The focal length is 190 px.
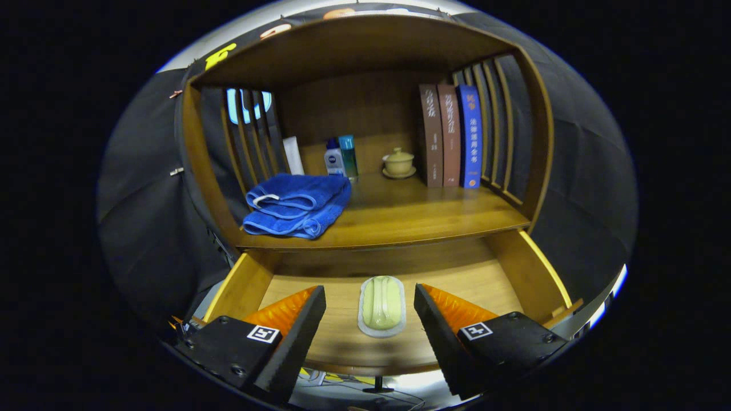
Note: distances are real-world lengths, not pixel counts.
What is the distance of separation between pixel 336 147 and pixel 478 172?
0.36 m

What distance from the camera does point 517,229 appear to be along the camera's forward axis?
24.7 centimetres

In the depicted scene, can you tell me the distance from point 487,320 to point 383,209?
0.29 m

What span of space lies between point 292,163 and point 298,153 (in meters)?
0.04

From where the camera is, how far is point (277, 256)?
380mm

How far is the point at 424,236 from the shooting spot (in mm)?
258

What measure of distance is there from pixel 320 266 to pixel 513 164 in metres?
0.47

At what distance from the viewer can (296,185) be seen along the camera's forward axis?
1.139 feet

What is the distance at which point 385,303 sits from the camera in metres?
0.26

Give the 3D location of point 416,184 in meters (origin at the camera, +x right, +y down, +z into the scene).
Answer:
(0.111, -0.079, 0.429)

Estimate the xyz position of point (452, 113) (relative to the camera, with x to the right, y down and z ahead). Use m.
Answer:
(0.166, -0.230, 0.300)

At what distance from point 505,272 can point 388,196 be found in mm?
302

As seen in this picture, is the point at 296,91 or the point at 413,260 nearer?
the point at 413,260

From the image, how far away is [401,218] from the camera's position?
1.011 ft

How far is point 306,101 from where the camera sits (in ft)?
1.40

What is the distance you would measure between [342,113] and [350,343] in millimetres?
597

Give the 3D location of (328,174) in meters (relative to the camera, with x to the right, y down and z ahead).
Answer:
(-0.120, -0.128, 0.520)

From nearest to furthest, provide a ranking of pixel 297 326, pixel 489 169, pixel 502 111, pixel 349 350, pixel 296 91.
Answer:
pixel 297 326 < pixel 349 350 < pixel 502 111 < pixel 489 169 < pixel 296 91

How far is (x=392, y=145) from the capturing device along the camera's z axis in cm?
50.4

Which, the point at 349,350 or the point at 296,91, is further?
the point at 296,91

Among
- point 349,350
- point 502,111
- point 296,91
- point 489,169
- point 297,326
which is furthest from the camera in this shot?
point 296,91

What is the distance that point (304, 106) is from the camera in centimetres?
43.5

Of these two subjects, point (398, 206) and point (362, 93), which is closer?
point (398, 206)
